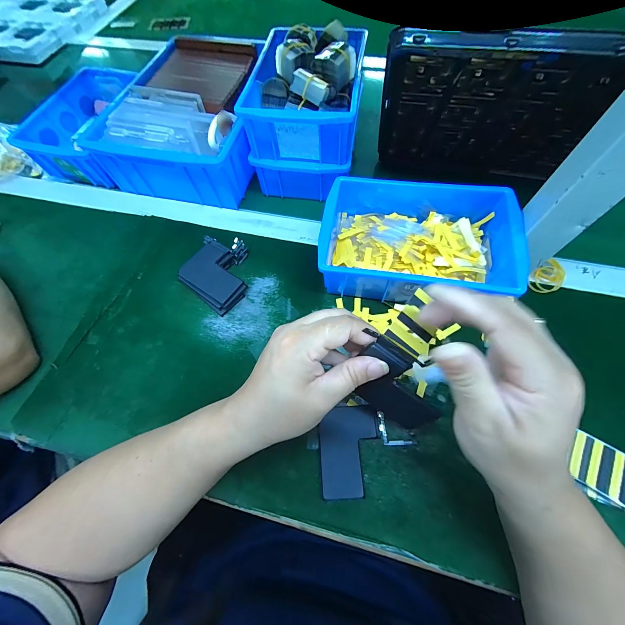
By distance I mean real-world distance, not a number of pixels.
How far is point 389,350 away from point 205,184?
33.3cm

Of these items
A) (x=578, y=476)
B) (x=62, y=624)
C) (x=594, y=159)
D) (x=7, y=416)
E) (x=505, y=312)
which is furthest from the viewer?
(x=7, y=416)

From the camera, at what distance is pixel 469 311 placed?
0.149 m

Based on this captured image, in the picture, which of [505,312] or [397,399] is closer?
[505,312]

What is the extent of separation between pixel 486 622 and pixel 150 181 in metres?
0.755

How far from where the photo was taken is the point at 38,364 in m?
0.309

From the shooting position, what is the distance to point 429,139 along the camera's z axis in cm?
35.5

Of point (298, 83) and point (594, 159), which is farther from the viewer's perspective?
point (298, 83)

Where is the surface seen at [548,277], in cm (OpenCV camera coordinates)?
(27.9, -4.2, 32.8)

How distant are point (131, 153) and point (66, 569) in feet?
1.345

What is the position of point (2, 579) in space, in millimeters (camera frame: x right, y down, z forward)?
(-198, 170, 178)

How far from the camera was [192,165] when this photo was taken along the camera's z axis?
0.344 m

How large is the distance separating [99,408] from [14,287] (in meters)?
0.222

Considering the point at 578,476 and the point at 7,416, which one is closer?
the point at 578,476

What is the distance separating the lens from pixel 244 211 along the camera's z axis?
40.4cm

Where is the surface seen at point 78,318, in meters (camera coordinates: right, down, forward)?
(-0.280, 0.007, 0.334)

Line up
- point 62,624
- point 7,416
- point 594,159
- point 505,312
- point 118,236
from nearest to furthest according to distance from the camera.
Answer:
point 505,312, point 62,624, point 594,159, point 7,416, point 118,236

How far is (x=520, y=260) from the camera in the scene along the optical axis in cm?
26.6

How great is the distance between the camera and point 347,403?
0.280 metres

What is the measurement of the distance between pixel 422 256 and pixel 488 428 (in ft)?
0.722

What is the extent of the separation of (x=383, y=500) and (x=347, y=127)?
0.373 metres

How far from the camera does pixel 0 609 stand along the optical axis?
16.6cm

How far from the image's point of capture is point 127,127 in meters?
0.379
